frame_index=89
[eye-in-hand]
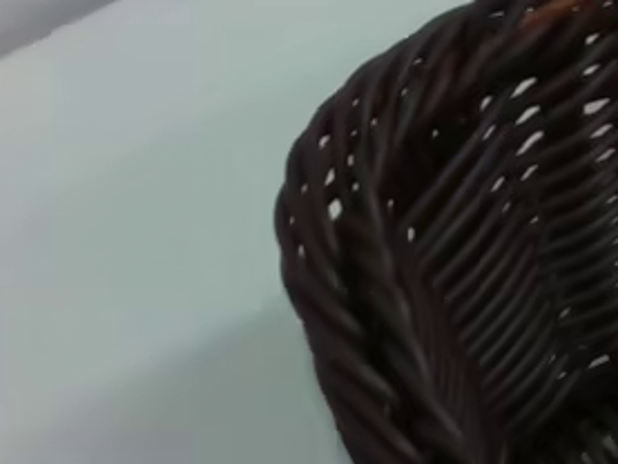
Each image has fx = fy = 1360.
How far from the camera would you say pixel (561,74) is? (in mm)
about 257 millimeters
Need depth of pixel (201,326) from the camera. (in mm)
about 352 millimeters
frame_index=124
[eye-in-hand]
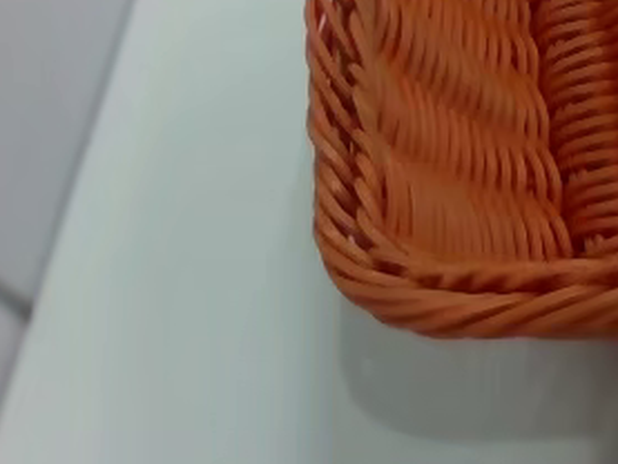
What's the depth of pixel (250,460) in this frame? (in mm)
about 413 millimeters
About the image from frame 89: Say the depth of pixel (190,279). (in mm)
about 360 millimeters
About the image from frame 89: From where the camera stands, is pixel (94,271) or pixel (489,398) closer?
pixel (489,398)
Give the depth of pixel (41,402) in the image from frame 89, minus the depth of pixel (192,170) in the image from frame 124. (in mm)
-141 millimeters
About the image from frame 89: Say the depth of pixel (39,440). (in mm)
about 341 millimeters
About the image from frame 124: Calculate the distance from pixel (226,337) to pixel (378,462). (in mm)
about 76 millimeters
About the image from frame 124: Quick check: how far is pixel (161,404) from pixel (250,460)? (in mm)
about 42 millimeters
